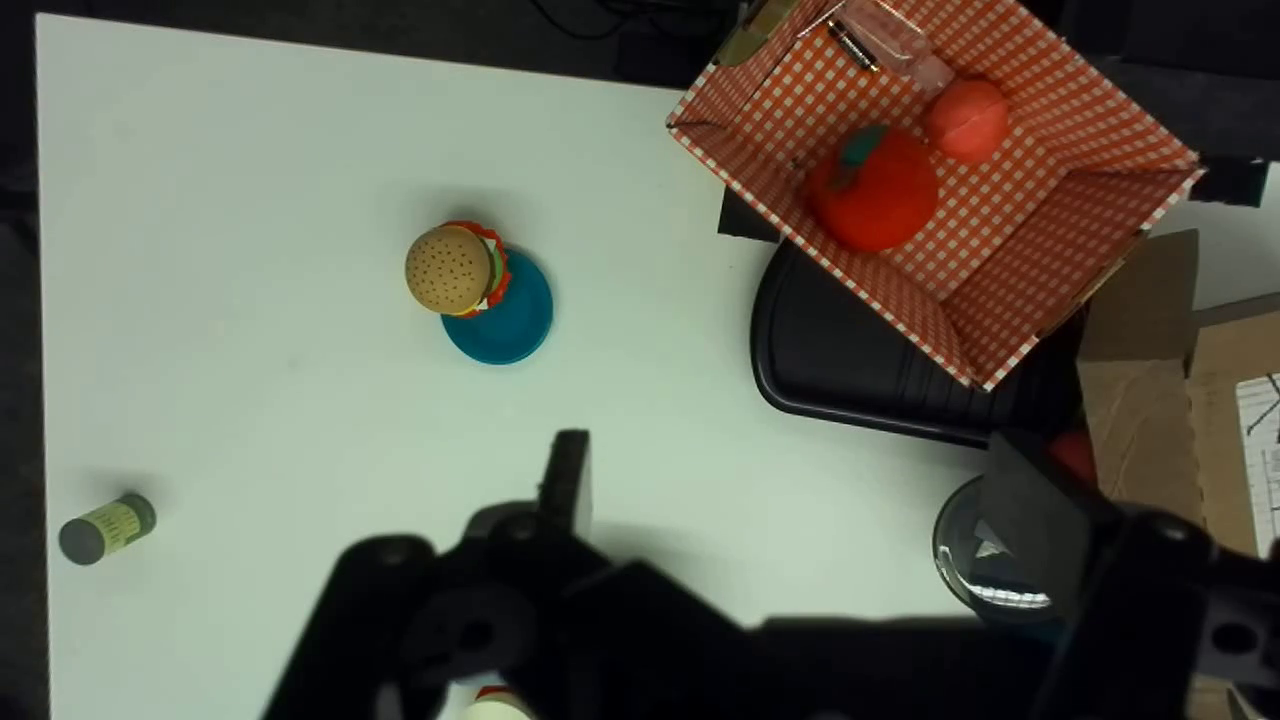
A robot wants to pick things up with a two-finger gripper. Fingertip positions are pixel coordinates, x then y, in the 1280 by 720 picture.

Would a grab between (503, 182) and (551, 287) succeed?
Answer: No

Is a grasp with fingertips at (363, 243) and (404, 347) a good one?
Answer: No

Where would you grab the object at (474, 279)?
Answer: [[447, 213], [487, 319]]

